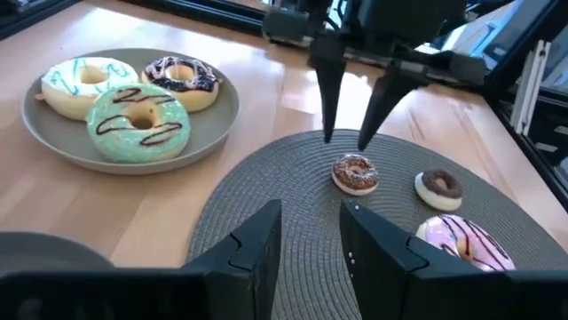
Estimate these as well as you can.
- If a robot misplaced the sprinkled donut at column 353, row 172 onto the green-iced donut at column 153, row 133's location, which direction in the image fixes it, right or left?
- Right
- To drag a cursor across this photo from the sprinkled donut at column 353, row 172 to the green-iced donut at column 153, row 133, which way would you move the mouse, left or right?
- Left
